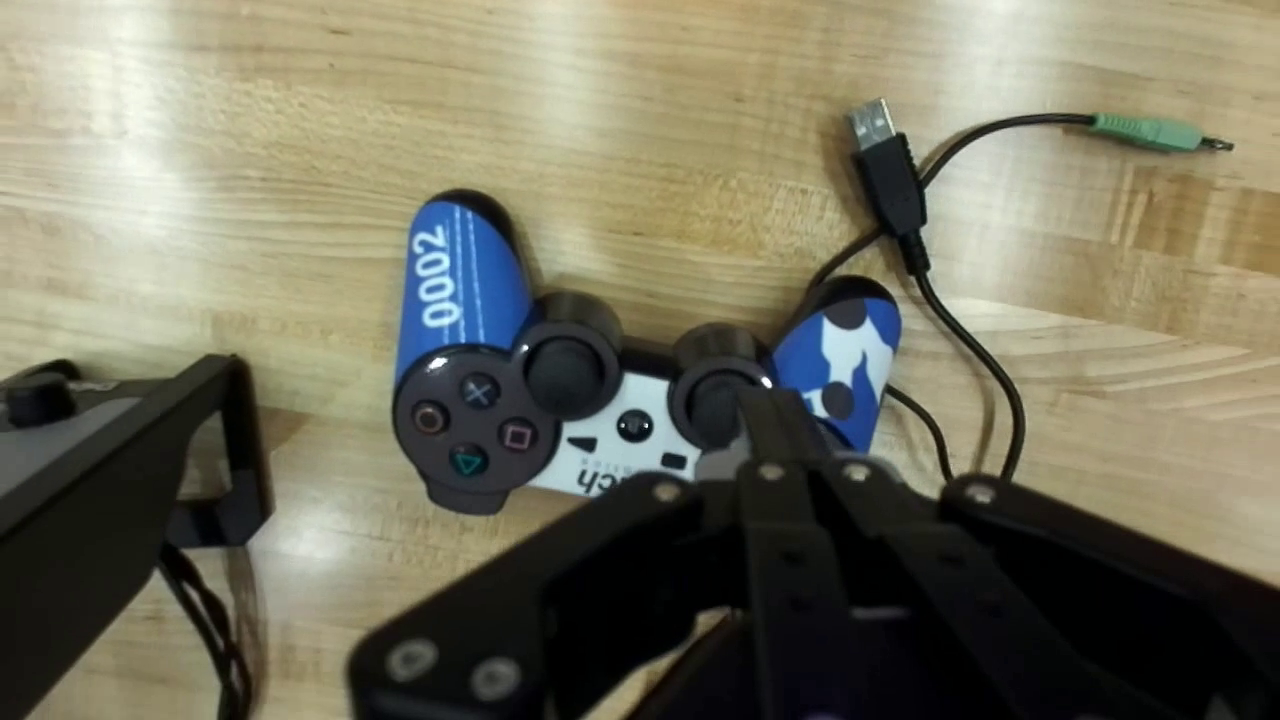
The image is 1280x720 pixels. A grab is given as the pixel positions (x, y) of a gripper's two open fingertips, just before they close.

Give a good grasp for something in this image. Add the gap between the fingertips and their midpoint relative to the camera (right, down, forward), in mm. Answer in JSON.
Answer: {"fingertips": [[529, 522], [591, 270]], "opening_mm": 86, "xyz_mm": [-26, 13, 232]}

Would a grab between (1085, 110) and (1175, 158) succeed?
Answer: No

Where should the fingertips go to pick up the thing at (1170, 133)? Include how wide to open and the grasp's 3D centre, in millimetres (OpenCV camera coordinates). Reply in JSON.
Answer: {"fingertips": [[1092, 176], [1114, 78]], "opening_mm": 30, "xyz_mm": [148, -75, 236]}

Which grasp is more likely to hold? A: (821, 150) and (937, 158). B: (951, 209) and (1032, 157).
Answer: A

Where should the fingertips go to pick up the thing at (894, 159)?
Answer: [[889, 317], [969, 273]]

